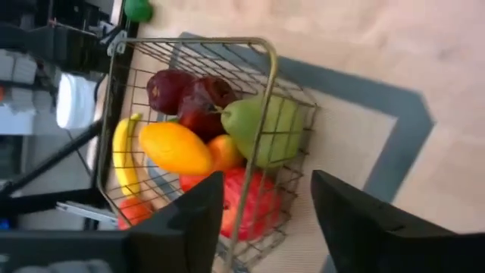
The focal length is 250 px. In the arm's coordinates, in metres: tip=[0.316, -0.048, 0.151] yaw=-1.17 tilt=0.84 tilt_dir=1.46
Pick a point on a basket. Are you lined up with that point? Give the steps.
Basket: pixel (250, 61)
Going straight down, the gripper lands at: (376, 159)
Gap right in the picture ≈ -0.153 m
Gap up in the picture ≈ 0.123 m
Picture right, in the arm's axes = (cos(yaw), sin(yaw)) = (cos(-1.17), sin(-1.17)) = (0.390, -0.921)
Picture up, in the arm's axes = (-sin(yaw), cos(yaw)) = (0.921, 0.390)
Move = gap right × picture right + gap up × picture up = -0.153 × (0.390, -0.921) + 0.123 × (0.921, 0.390) = (0.054, 0.189) m
New position = tip + move = (0.316, -0.048) + (0.054, 0.189) = (0.370, 0.141) m
Length of the move = √(0.054² + 0.189²) = 0.197 m
Lined up (within 0.02 m)? 0.197 ≥ 0.02, so no
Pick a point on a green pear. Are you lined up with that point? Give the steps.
Green pear: pixel (243, 112)
Going straight down, the gripper lands at: (376, 159)
Gap right in the picture ≈ -0.085 m
Gap up in the picture ≈ 0.043 m
Picture right, in the arm's axes = (cos(yaw), sin(yaw)) = (cos(-1.17), sin(-1.17)) = (0.390, -0.921)
Picture up, in the arm's axes = (-sin(yaw), cos(yaw)) = (0.921, 0.390)
Move = gap right × picture right + gap up × picture up = -0.085 × (0.390, -0.921) + 0.043 × (0.921, 0.390) = (0.006, 0.095) m
New position = tip + move = (0.316, -0.048) + (0.006, 0.095) = (0.322, 0.047) m
Length of the move = √(0.006² + 0.095²) = 0.095 m
Lined up (within 0.02 m)? 0.095 ≥ 0.02, so no
